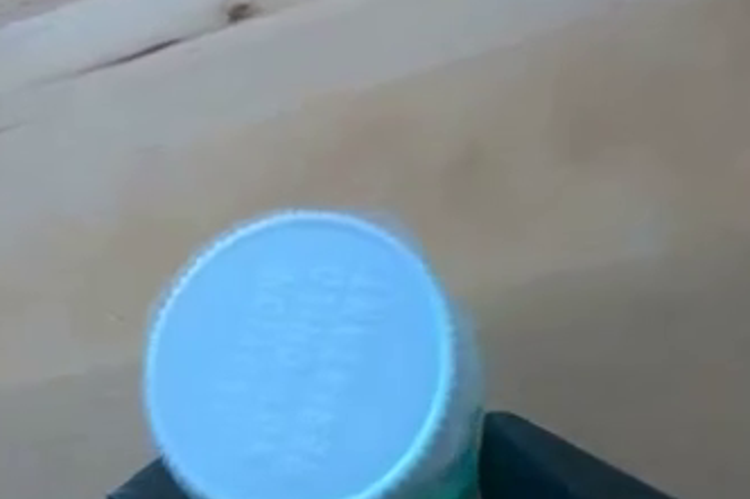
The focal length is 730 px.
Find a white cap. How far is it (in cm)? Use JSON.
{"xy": [301, 328], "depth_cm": 6.0}
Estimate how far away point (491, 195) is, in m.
0.131
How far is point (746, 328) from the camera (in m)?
0.113
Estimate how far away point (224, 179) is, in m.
0.148
